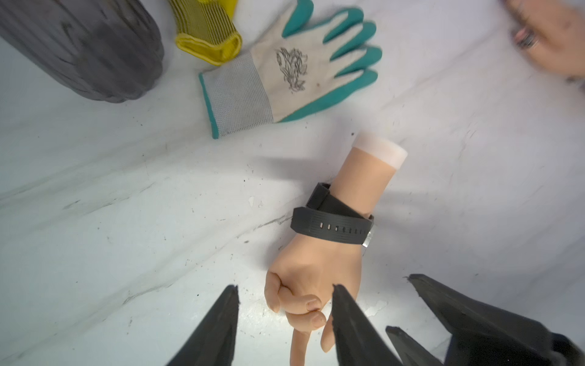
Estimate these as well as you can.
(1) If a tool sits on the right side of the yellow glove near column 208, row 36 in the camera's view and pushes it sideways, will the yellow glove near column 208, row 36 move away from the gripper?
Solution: yes
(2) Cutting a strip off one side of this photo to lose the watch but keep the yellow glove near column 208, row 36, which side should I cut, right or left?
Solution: right
